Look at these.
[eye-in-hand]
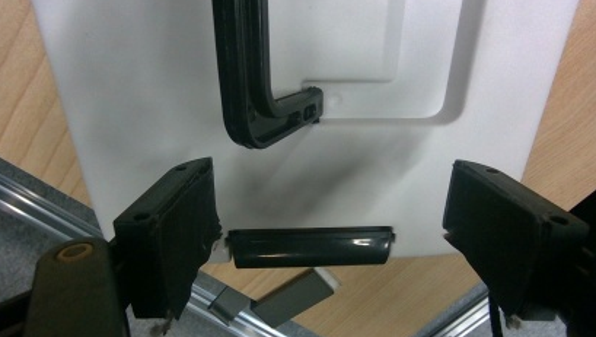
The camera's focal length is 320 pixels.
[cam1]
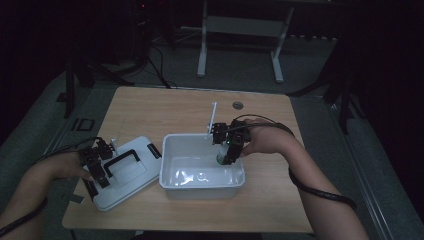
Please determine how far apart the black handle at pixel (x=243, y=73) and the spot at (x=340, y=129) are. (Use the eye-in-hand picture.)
Somewhere around 0.055m.
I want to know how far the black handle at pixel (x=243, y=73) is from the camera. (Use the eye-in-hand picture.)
Roughly 0.068m from the viewpoint.
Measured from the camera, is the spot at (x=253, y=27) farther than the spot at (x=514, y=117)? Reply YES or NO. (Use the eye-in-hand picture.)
NO
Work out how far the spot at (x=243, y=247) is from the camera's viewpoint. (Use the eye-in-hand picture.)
Depth: 0.131m.
